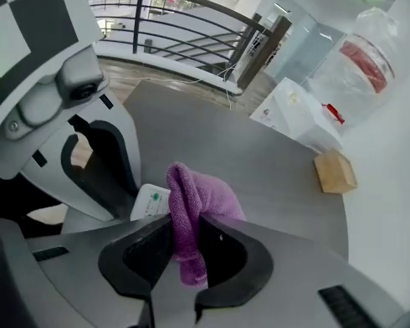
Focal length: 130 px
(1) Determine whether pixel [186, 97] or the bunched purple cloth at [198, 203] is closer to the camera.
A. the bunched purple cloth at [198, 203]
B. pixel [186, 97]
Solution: A
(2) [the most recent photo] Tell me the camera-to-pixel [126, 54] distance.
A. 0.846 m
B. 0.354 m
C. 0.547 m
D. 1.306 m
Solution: D
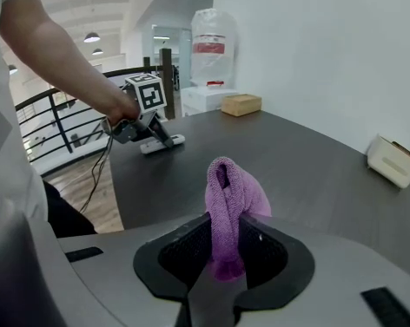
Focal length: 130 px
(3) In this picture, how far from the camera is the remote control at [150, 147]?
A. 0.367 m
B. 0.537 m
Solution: A
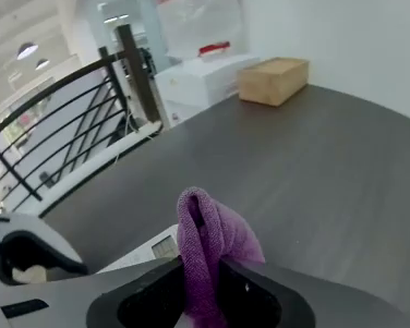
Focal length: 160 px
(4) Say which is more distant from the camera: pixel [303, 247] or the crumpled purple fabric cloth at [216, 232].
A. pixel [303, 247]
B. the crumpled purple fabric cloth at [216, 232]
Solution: A
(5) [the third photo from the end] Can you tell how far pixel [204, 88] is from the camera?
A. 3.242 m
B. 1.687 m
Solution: B
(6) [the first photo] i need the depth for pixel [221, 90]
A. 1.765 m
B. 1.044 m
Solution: A
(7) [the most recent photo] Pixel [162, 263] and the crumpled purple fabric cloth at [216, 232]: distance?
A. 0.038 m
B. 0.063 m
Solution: A
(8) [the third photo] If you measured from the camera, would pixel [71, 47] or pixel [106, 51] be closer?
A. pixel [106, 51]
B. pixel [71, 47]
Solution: A
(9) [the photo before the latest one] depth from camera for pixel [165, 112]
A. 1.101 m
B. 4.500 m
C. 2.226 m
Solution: C
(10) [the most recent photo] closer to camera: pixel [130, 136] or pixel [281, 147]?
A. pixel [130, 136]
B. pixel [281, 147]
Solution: B
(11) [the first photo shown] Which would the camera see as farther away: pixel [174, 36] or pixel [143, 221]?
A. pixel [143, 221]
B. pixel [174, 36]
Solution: B
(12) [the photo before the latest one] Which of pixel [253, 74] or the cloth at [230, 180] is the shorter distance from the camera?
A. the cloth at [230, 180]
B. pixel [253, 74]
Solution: A
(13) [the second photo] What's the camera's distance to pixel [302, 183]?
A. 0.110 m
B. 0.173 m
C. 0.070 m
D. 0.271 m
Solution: D
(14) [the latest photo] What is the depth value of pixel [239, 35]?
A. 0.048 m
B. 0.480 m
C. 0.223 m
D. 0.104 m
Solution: B
